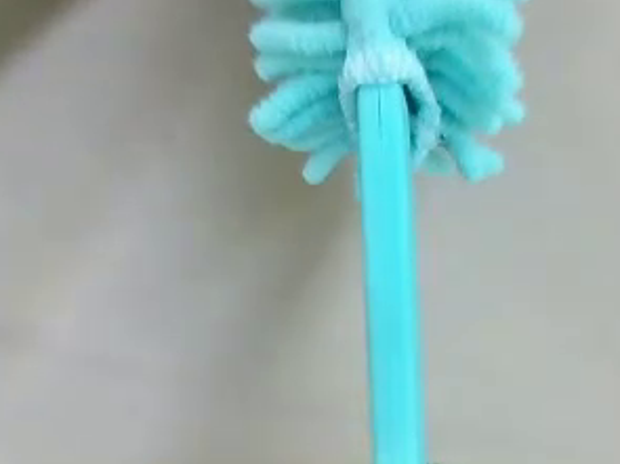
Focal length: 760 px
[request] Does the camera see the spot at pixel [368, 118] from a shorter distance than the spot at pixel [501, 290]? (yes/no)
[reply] Yes.
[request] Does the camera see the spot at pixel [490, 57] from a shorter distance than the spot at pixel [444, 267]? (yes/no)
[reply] Yes.
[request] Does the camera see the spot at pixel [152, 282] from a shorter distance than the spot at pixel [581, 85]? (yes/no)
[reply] Yes.
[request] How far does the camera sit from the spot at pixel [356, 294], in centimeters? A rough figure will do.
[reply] ~33 cm.
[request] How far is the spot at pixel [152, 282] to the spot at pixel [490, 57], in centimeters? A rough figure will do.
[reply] ~21 cm.
